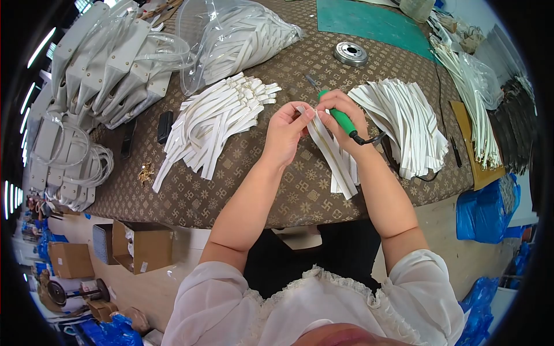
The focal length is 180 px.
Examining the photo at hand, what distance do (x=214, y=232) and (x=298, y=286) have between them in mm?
193

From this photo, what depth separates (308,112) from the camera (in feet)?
0.903

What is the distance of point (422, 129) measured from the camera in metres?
0.314

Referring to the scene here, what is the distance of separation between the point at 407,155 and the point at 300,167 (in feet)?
0.838

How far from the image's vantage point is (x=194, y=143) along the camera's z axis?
0.422 m

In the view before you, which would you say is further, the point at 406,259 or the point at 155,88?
the point at 155,88

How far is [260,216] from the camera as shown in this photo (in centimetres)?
32.5

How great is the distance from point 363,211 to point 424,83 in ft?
1.702

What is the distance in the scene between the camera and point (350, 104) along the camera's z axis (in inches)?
10.02

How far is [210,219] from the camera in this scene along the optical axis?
39.1 cm

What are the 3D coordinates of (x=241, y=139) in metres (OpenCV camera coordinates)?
(-0.079, -0.080, 0.426)

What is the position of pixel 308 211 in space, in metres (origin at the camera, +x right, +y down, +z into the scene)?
(0.073, 0.085, 0.363)

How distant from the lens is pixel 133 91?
400mm

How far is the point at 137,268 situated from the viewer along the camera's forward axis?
0.783 metres

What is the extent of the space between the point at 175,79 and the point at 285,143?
1.812ft

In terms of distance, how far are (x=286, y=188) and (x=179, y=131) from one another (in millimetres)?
331

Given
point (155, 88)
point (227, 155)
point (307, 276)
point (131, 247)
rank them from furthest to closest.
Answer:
point (131, 247), point (155, 88), point (227, 155), point (307, 276)

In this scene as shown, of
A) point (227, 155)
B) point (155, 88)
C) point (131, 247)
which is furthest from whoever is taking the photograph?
point (131, 247)

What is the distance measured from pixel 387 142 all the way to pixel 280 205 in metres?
0.303

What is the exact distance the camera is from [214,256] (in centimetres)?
29.4

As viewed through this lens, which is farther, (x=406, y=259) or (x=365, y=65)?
(x=365, y=65)

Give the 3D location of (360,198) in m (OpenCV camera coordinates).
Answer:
(0.191, 0.059, 0.355)

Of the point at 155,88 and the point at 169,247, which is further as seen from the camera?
the point at 169,247
